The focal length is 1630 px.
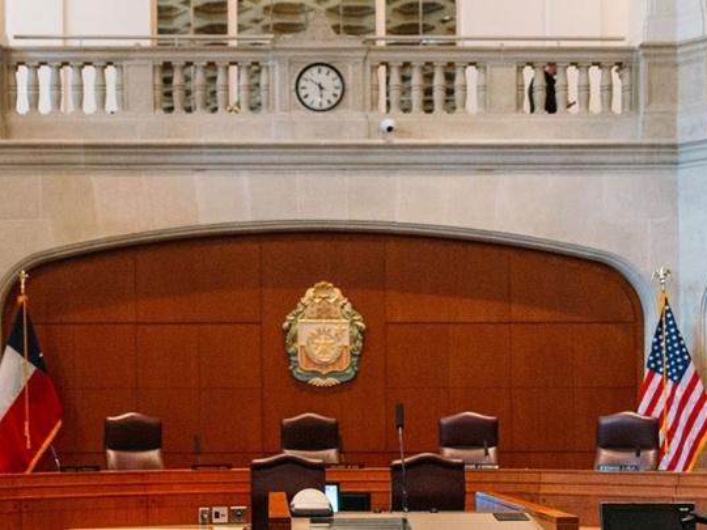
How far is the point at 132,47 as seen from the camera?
13454mm

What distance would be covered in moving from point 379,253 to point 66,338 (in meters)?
2.70

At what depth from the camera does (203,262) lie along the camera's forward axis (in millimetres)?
13628

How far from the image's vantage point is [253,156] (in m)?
13.5

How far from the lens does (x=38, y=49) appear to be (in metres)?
13.5

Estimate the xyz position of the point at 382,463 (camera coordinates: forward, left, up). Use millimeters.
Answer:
(13532, -245, -1654)

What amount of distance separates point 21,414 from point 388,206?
3427 millimetres

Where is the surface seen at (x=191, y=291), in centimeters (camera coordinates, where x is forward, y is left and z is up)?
(1358, 135, -22)

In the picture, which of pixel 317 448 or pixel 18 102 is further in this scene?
pixel 18 102

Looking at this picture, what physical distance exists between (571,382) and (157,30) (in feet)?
17.9

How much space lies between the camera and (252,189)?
13.5m

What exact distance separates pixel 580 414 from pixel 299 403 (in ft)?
7.70

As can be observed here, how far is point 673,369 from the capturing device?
12917mm

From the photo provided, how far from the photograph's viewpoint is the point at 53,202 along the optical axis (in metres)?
13.4

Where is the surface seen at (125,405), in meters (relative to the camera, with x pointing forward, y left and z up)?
(13.46, 1.89, -1.16)

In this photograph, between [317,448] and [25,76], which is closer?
[317,448]

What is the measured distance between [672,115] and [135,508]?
5618mm

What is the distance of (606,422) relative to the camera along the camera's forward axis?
12.4m

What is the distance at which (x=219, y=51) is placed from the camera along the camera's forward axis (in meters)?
13.5

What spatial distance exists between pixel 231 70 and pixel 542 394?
4.14 metres
